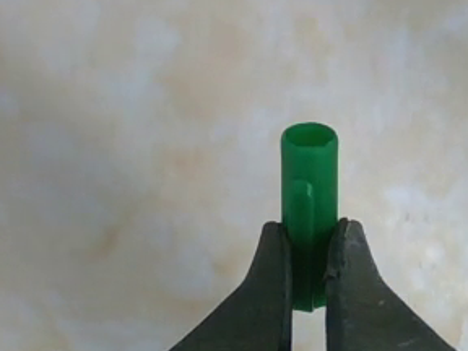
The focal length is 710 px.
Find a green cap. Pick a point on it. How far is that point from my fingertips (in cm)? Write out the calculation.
Where the fingertips would meet: at (316, 240), depth ≈ 14.9 cm
Green cap: at (307, 140), depth ≈ 13.2 cm
Forward = object depth - fingertip depth = 13.2 - 14.9 = -1.7 cm
Right of the fingertips ≈ -0.2 cm
Down from the fingertips ≈ -2.1 cm
Distance = √(forward² + right² + down²) = √((-1.7)² + (-0.2)² + (-2.1)²) = 2.7 cm
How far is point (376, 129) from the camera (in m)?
0.345
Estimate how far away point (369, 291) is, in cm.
10.6
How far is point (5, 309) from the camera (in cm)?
34.5
